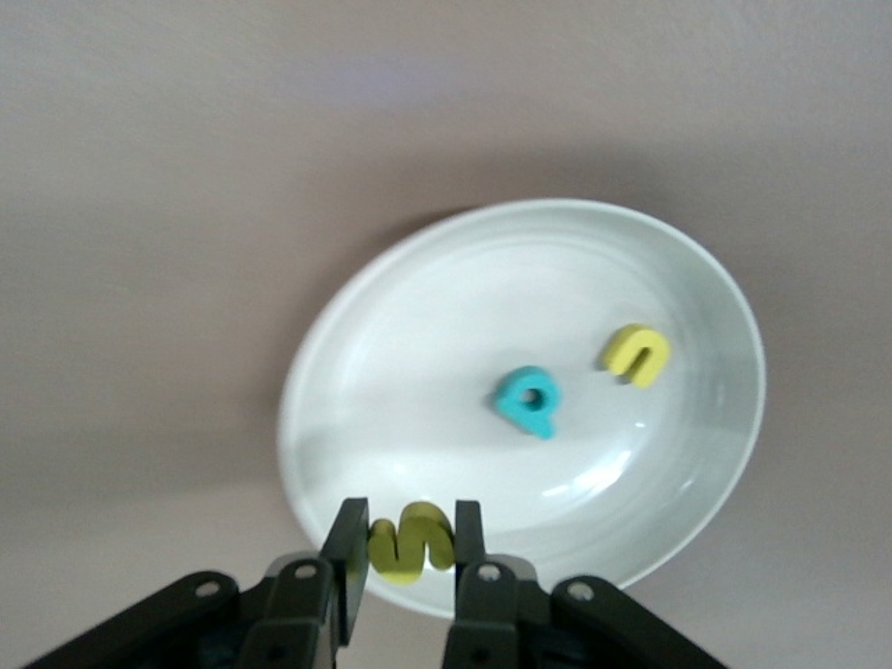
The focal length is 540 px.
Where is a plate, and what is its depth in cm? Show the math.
Pixel: (499, 289)
Endpoints: (302, 345), (757, 428)
Apparent size = sqrt((757 - 302)**2 + (428 - 345)**2) = 463 px
Real size ~ 19.5 cm
Distance from the camera = focal length * real size / apparent size = 540 * 19.5 / 463 = 22.7 cm
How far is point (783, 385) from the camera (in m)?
0.258
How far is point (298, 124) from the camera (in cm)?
18.9
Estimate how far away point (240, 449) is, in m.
0.234
